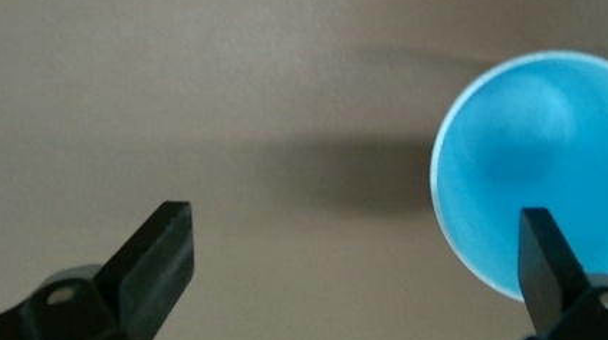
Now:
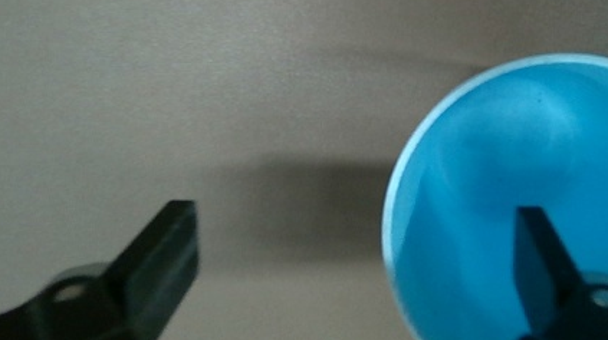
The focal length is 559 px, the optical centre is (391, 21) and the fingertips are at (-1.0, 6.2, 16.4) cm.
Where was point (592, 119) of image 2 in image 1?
[582, 107]
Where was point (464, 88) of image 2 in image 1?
[482, 80]
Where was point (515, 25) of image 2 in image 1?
[522, 29]
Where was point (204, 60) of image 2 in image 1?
[273, 55]
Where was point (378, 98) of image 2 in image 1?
[412, 87]
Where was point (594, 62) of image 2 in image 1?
[585, 60]
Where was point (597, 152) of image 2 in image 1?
[585, 131]
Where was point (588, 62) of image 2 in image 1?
[580, 59]
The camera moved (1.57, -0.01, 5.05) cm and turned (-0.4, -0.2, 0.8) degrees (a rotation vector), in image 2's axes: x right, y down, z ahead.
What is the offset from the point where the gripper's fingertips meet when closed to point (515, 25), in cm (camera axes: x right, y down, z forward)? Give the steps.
In image 1: (522, 29)
Lens distortion: small
With the camera's turn undone = (522, 29) rotated by (0.4, 0.2, -0.8) degrees = (524, 23)
Parallax in x = 524 - 515 = 9 px, too small to triangulate
Estimated depth ~ 19.8 cm
Right of the camera = (x - centre x) * depth / focal length = (515 - 391) * 19.8 / 559 = 4.4 cm
Down from the camera = (y - centre y) * depth / focal length = (25 - 21) * 19.8 / 559 = 0.1 cm
From the fingertips = (right, down, depth) - fingertips = (4.4, 0.1, 19.8) - (-1.0, 6.2, 16.4) = (5.4, -6.1, 3.4) cm
Would the fingertips close on that exact spot? no
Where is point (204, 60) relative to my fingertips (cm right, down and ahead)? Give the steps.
In image 1: (273, 55)
Lens distortion: small
With the camera's turn undone = (273, 55) rotated by (0.4, 0.2, -0.8) degrees = (276, 53)
Parallax in x = 276 - 204 = 72 px
Pixels from centre = 276 - 391 = -115 px
Depth = (focal length * move right - pixels from centre * move ahead) / parallax = (559 * 1.57 - (-115) * 5.05) / 72 = (877.63 - (-580.75)) / 72 = 1458.38 / 72 = 20.3 cm
Right of the camera = (x - centre x) * depth / focal length = (204 - 391) * 20.3 / 559 = -6.8 cm
Down from the camera = (y - centre y) * depth / focal length = (60 - 21) * 20.3 / 559 = 1.4 cm
From the fingertips = (right, down, depth) - fingertips = (-6.8, 1.4, 20.3) - (-1.0, 6.2, 16.4) = (-5.8, -4.8, 3.9) cm
Would the fingertips close on that exact spot? no
